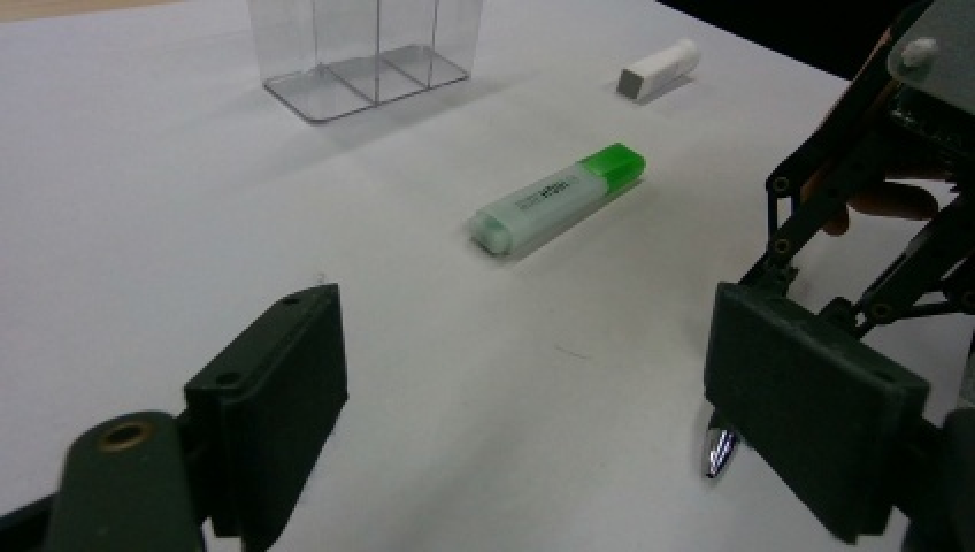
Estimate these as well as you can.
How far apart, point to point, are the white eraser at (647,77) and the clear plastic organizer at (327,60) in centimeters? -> roughly 21.7 centimeters
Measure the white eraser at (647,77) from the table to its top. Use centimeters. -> roughly 2.6 centimeters
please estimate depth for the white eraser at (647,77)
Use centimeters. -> roughly 34.9 centimeters
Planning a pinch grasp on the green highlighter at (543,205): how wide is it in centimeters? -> roughly 2.4 centimeters
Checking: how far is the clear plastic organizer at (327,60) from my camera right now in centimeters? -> roughly 25.6 centimeters
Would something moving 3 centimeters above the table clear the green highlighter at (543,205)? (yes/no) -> yes
